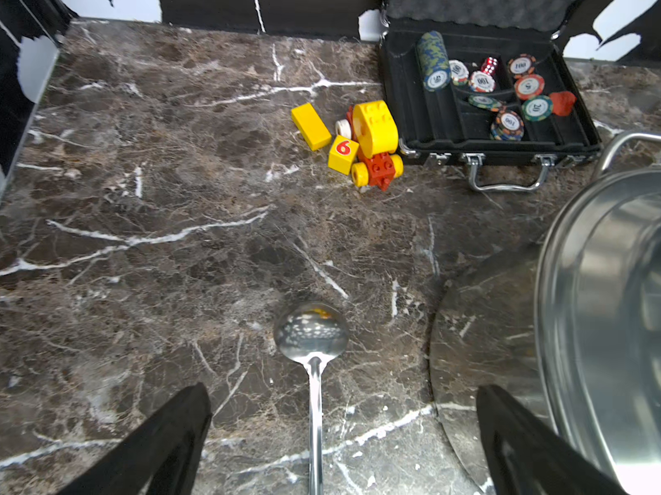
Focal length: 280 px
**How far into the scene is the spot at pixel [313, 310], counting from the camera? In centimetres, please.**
27.5 centimetres.

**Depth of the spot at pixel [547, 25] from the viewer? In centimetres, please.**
Maybe 41.8 centimetres.

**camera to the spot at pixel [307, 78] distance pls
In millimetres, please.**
Looks like 406 millimetres.

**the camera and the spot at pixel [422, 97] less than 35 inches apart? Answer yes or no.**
Yes

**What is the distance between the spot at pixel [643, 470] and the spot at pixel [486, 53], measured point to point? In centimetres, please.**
49.8 centimetres

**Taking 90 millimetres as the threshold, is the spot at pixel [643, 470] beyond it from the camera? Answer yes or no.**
Yes

